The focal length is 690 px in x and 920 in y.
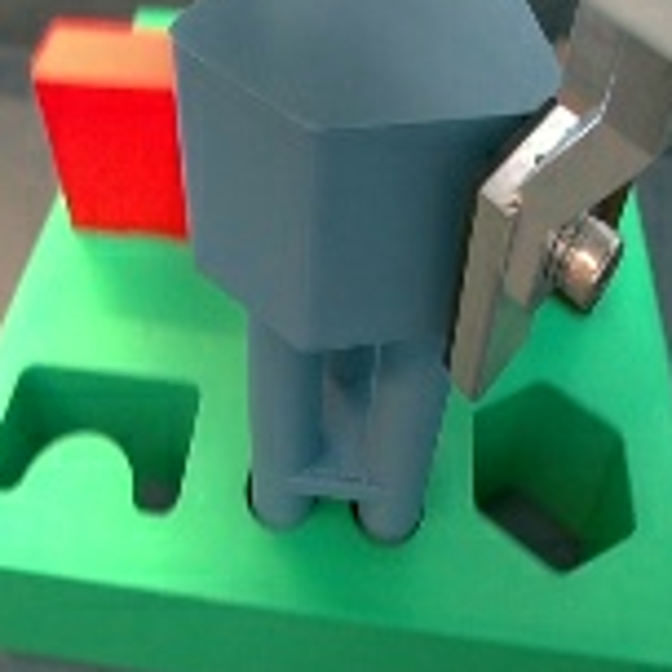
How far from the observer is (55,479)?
0.680 ft

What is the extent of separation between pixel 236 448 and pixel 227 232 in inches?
3.27

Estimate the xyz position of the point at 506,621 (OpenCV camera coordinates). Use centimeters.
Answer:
(4.6, 5.8, 18.6)

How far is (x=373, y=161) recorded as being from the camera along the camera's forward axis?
0.119 m

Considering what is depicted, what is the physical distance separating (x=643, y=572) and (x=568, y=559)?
0.057 metres

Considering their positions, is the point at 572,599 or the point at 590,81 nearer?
the point at 590,81

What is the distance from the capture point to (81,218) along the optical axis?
25.9cm

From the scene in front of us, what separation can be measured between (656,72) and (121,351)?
0.609 ft

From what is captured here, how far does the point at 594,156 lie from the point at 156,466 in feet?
0.636

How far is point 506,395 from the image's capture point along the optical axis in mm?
227

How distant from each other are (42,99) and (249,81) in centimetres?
14.2

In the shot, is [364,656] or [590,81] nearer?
[590,81]

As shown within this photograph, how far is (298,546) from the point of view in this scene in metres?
0.197

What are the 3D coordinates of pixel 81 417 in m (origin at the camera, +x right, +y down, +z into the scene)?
(-0.090, 0.022, 0.243)

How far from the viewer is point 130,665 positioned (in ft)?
0.726

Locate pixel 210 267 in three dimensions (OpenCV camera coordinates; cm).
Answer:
(-2.8, -1.1, 15.4)

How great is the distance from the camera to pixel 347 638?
193mm

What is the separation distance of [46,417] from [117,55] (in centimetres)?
9.8

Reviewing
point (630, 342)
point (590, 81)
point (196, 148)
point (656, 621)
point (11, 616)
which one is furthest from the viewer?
point (630, 342)

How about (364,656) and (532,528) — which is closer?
(364,656)

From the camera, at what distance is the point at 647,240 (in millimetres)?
341

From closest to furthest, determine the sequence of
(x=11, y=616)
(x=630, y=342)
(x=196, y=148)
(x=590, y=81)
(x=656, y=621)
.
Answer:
(x=590, y=81) < (x=196, y=148) < (x=656, y=621) < (x=11, y=616) < (x=630, y=342)

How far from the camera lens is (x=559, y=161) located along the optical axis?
10.4 centimetres
